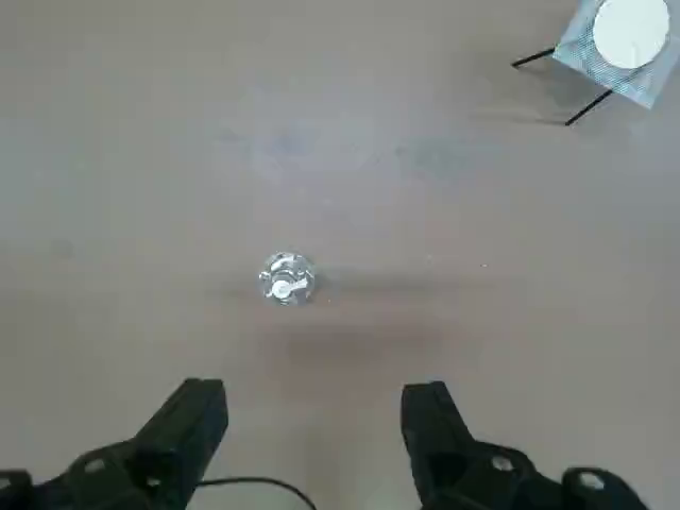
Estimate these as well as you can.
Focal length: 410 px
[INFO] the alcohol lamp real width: 8.1 cm
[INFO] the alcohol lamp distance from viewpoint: 60.2 cm
